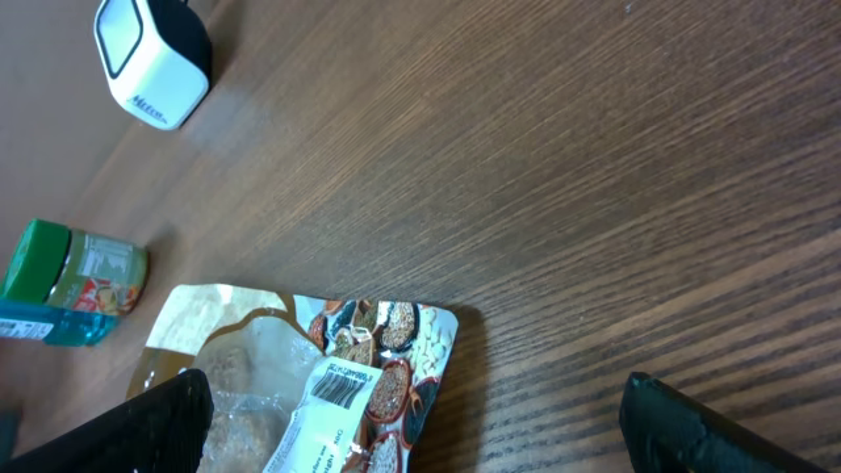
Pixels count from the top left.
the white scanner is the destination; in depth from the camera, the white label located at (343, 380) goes farther
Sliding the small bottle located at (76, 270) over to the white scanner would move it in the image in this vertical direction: up.
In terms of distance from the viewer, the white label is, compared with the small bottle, closer.
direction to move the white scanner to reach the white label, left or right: right
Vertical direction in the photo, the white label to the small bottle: up.
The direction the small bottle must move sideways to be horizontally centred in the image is right.
